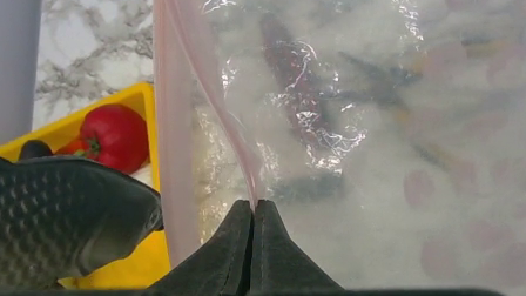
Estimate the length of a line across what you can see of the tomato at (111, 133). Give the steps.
Actual size ≈ 7.7 cm
Edges: (84, 120), (148, 152)
Size in the image = √((148 − 84)² + (152 − 120)²) = 72 px
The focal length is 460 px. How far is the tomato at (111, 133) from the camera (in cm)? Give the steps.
Distance = focal length × actual size ÷ size in the image = 460 × 7.7 ÷ 72 = 49.2 cm
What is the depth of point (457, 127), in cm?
39.4
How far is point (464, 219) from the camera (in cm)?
38.4
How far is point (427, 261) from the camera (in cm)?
39.5
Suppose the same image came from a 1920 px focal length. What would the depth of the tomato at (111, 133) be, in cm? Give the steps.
Distance = focal length × actual size ÷ size in the image = 1920 × 7.7 ÷ 72 = 205.3 cm
